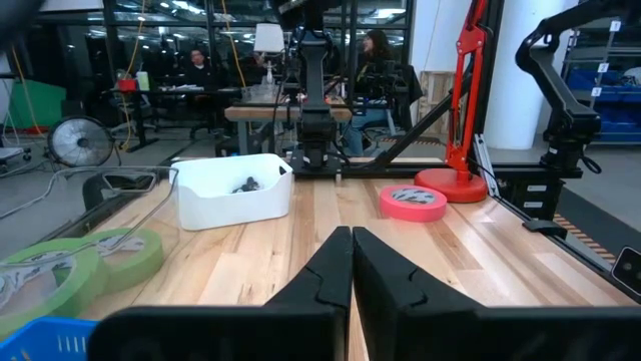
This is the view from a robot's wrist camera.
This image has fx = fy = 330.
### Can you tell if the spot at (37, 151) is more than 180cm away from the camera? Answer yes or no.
Yes.

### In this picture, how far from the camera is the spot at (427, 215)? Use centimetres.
55.1cm.

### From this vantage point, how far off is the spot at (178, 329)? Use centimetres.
3.5cm.

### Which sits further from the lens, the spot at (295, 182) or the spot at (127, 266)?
The spot at (295, 182).

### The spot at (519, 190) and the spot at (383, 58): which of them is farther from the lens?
The spot at (383, 58).

